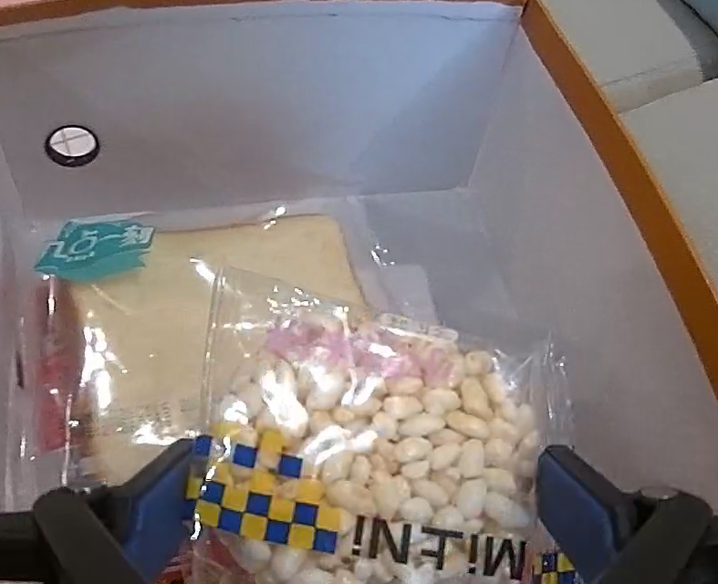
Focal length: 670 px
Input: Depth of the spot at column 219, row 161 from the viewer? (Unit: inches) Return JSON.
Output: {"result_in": 11.3}
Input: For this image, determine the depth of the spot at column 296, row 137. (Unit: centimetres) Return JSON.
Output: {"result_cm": 28.6}
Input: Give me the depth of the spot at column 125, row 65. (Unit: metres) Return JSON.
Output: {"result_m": 0.236}
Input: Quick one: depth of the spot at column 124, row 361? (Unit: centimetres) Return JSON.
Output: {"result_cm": 20.9}
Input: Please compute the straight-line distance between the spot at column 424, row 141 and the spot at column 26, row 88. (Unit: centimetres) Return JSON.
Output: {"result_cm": 17.1}
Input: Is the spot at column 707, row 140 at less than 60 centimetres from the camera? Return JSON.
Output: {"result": true}
